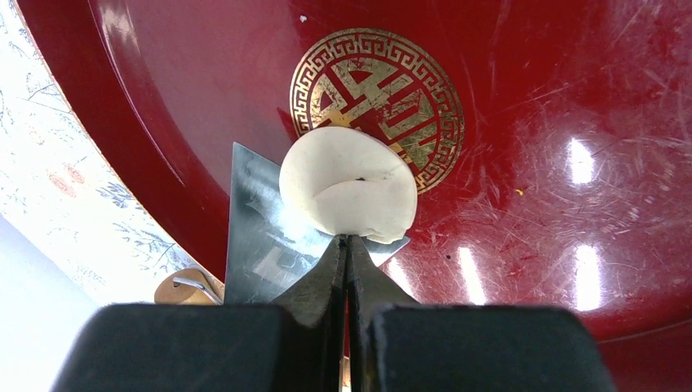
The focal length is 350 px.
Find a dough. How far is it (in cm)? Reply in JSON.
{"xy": [347, 181], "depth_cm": 13.7}
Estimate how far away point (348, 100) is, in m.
0.133
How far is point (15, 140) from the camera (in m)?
0.294
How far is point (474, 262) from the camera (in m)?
0.157
